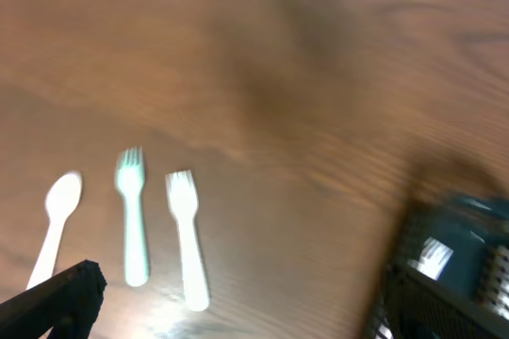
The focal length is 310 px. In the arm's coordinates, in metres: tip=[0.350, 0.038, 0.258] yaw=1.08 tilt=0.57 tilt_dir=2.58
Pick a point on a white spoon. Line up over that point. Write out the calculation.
White spoon: pixel (63, 193)
Spot straight below the gripper: (227, 224)
Offset right in the image ≈ -0.197 m
Offset up in the image ≈ 0.035 m
Image right, in the arm's axes = (cos(yaw), sin(yaw)) = (cos(1.08), sin(1.08)) = (0.471, 0.882)
Image up, in the arm's axes = (-sin(yaw), cos(yaw)) = (-0.882, 0.471)
Move = offset right * image right + offset up * image up = -0.197 * (0.471, 0.882) + 0.035 * (-0.882, 0.471) = (-0.124, -0.157) m
Target = tip + move = (0.350, 0.038) + (-0.124, -0.157) = (0.226, -0.119) m
Distance to move = sqrt((-0.124)^2 + (-0.157)^2) = 0.200 m
Already lined up (within 0.02 m)? 0.200 >= 0.02, so no
